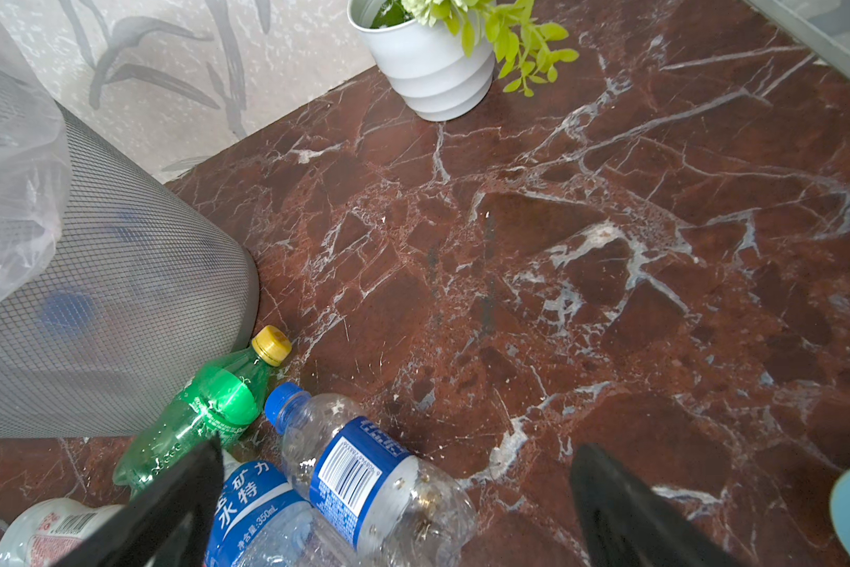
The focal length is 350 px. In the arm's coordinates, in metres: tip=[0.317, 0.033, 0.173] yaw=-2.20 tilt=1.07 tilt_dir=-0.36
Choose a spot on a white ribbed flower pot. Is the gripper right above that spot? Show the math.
White ribbed flower pot: pixel (441, 80)
Going straight down, the gripper lands at: (502, 470)
Offset right in the image ≈ 0.006 m (measured in the arm's xy plane; from this camera angle, the point appears left of the landing spot)
Offset up in the image ≈ 0.286 m
Image right, in the arm's axes = (cos(yaw), sin(yaw)) = (cos(-2.20), sin(-2.20)) = (-0.589, -0.808)
Image up, in the arm's axes = (-sin(yaw), cos(yaw)) = (0.808, -0.589)
Move = offset right × image right + offset up × image up = 0.006 × (-0.589, -0.808) + 0.286 × (0.808, -0.589) = (0.228, -0.173) m
Target = tip + move = (0.317, 0.033) + (0.228, -0.173) = (0.545, -0.140) m
Length of the move = √(0.228² + (-0.173)²) = 0.286 m
Lined up (within 0.02 m)? 0.286 ≥ 0.02, so no
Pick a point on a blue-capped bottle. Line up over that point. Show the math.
Blue-capped bottle: pixel (399, 509)
Going straight down, the gripper lands at: (502, 470)
Offset right in the image ≈ -0.045 m
Offset up in the image ≈ -0.017 m
Image right, in the arm's axes = (cos(yaw), sin(yaw)) = (cos(-2.20), sin(-2.20)) = (-0.589, -0.808)
Image up, in the arm's axes = (-sin(yaw), cos(yaw)) = (0.808, -0.589)
Move = offset right × image right + offset up × image up = -0.045 × (-0.589, -0.808) + (-0.017) × (0.808, -0.589) = (0.013, 0.046) m
Target = tip + move = (0.317, 0.033) + (0.013, 0.046) = (0.330, 0.079) m
Length of the move = √(0.013² + 0.046²) = 0.048 m
Lined up before the move (within 0.02 m)? 0.048 ≥ 0.02, so no
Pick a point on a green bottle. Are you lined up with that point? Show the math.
Green bottle: pixel (218, 404)
Going straight down, the gripper lands at: (502, 470)
Offset right in the image ≈ -0.198 m
Offset up in the image ≈ 0.044 m
Image right, in the arm's axes = (cos(yaw), sin(yaw)) = (cos(-2.20), sin(-2.20)) = (-0.589, -0.808)
Image up, in the arm's axes = (-sin(yaw), cos(yaw)) = (0.808, -0.589)
Move = offset right × image right + offset up × image up = -0.198 × (-0.589, -0.808) + 0.044 × (0.808, -0.589) = (0.152, 0.134) m
Target = tip + move = (0.317, 0.033) + (0.152, 0.134) = (0.469, 0.167) m
Length of the move = √(0.152² + 0.134²) = 0.203 m
Lined up (within 0.02 m)? 0.203 ≥ 0.02, so no
